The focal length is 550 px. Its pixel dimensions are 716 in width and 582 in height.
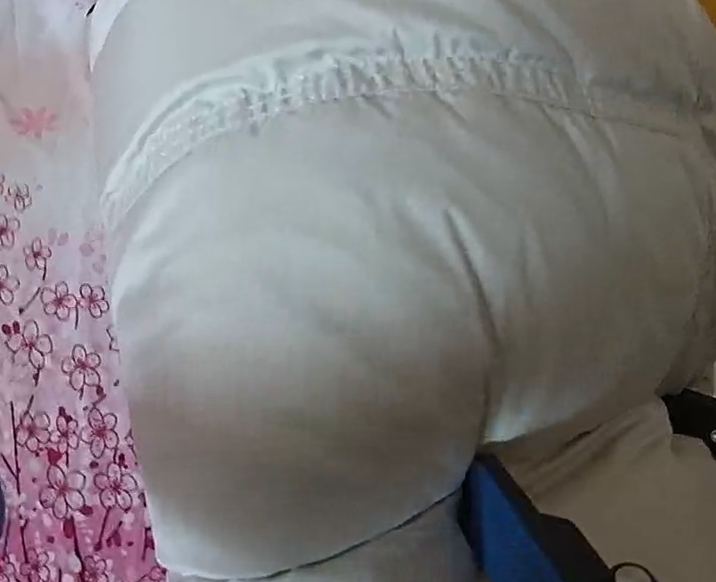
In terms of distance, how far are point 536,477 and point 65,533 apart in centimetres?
13.7

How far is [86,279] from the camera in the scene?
0.17 meters

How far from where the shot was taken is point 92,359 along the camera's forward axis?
0.16m

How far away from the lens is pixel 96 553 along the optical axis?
0.14 metres

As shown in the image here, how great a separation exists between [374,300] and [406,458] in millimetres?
30

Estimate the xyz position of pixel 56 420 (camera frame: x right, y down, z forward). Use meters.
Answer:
(-0.095, 0.042, 0.152)

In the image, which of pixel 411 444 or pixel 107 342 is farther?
pixel 107 342

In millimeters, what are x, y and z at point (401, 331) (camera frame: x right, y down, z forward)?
(8, 7, 96)

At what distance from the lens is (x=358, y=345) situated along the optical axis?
9.5cm

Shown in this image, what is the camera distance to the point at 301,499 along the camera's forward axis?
0.304 ft

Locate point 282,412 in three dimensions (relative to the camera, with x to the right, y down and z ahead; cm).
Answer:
(-1.3, 2.1, 9.4)

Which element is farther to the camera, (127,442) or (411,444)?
(127,442)

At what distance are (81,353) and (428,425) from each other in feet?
0.40

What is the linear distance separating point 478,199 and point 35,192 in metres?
0.16

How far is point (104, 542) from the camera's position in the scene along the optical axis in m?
0.14

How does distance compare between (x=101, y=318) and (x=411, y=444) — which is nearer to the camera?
(x=411, y=444)

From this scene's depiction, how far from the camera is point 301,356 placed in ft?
0.31

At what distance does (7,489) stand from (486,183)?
15.9 cm

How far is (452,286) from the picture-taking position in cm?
9.8

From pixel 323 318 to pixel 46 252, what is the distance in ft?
0.42

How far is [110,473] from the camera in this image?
15.3cm
